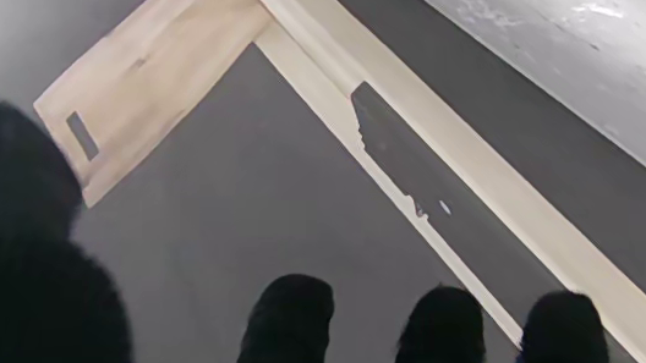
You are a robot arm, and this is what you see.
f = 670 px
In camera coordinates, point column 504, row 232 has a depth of 55.7 cm.
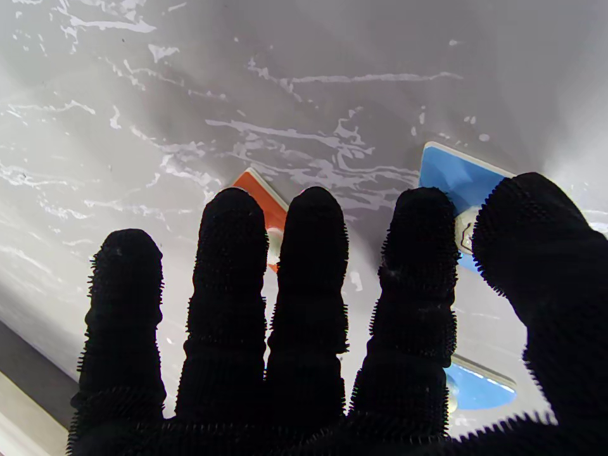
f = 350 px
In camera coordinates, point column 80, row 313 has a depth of 30.4 cm.
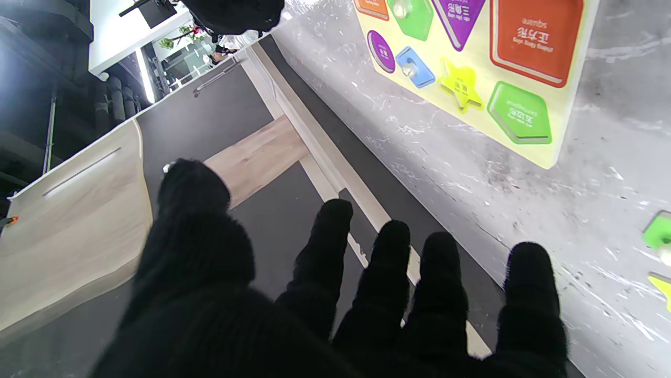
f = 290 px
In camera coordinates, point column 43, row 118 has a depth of 222.1 cm.
